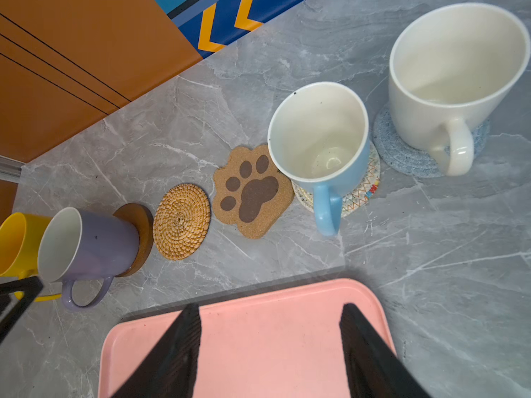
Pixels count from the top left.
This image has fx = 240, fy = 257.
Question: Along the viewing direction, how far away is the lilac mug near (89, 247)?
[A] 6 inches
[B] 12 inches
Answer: [B] 12 inches

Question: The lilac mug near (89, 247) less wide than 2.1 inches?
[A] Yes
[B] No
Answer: [B] No

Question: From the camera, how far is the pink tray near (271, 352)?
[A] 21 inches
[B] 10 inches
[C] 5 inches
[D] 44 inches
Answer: [B] 10 inches

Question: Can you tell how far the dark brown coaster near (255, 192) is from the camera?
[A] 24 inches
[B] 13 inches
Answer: [B] 13 inches

